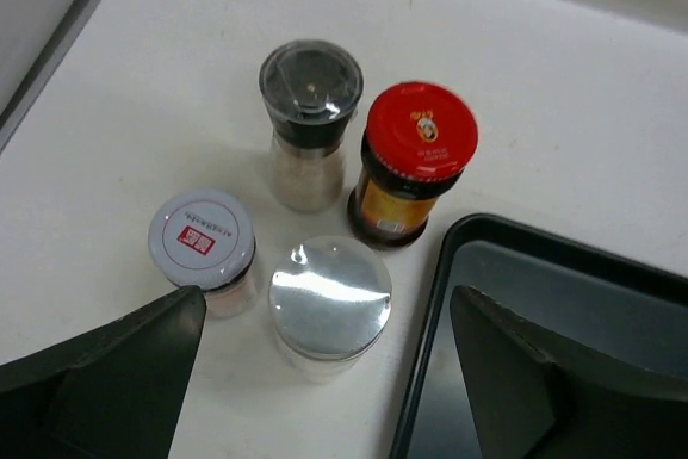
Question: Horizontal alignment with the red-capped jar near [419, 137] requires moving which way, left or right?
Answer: right

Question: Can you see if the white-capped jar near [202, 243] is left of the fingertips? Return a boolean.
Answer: true

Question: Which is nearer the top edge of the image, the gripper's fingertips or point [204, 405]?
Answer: the gripper's fingertips

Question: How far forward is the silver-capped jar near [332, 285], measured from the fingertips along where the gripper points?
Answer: 3.8cm

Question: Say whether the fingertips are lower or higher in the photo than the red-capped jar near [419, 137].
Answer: lower

